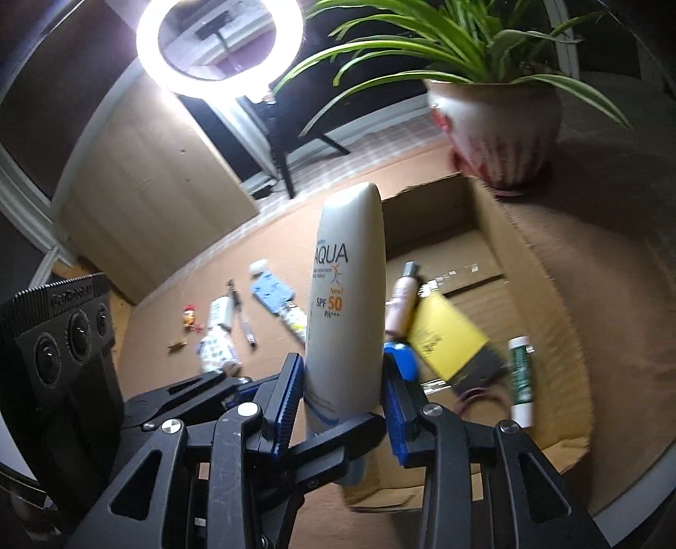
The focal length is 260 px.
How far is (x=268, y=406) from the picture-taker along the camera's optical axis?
3.17 inches

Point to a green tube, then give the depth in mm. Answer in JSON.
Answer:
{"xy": [522, 380], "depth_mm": 149}

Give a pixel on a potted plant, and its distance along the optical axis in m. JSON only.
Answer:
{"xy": [499, 127], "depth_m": 0.170}

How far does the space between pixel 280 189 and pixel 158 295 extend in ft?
1.422

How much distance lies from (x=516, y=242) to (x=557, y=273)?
0.246ft

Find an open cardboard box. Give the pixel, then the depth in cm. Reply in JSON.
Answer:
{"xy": [528, 262], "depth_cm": 16.1}

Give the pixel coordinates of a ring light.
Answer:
(220, 47)

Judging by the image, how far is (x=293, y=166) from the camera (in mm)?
549

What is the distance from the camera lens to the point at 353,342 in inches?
3.87

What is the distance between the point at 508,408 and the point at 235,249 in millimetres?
486

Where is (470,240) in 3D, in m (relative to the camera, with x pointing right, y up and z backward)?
(0.138, 0.055, -0.246)

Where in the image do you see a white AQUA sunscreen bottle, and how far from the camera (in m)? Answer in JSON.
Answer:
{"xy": [347, 296], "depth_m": 0.100}

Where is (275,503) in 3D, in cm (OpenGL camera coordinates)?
(-2.0, -6.7, -6.0)

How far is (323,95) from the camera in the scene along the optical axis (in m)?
0.448

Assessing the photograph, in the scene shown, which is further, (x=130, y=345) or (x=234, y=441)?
(x=130, y=345)

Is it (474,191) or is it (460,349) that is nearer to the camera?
(460,349)

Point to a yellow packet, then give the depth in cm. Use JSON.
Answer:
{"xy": [448, 338], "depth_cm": 20.7}

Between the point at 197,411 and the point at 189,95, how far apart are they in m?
0.493

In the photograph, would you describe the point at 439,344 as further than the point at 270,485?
Yes

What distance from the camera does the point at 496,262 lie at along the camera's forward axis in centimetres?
22.1

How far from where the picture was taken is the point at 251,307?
0.363 metres

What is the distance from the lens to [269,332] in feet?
1.057

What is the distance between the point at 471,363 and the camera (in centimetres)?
18.7
